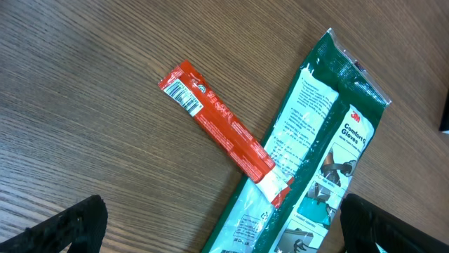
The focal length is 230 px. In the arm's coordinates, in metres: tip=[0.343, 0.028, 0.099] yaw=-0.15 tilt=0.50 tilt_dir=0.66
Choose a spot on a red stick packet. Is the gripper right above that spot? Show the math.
Red stick packet: at (183, 84)
Spot straight below the gripper: (178, 153)
Gap right in the picture: about 0.004 m
Gap up in the picture: about 0.059 m
Picture right, in the arm's axes = (cos(yaw), sin(yaw)) = (cos(-0.15), sin(-0.15)) = (0.989, -0.149)
Picture up, in the arm's axes = (-sin(yaw), cos(yaw)) = (0.149, 0.989)
Move = gap right * picture right + gap up * picture up = 0.004 * (0.989, -0.149) + 0.059 * (0.149, 0.989) = (0.013, 0.058) m
New position = tip + move = (0.343, 0.028) + (0.013, 0.058) = (0.356, 0.086) m
Distance to move = sqrt(0.013^2 + 0.058^2) = 0.059 m
Lined up (within 0.02 m)? 0.059 >= 0.02, so no
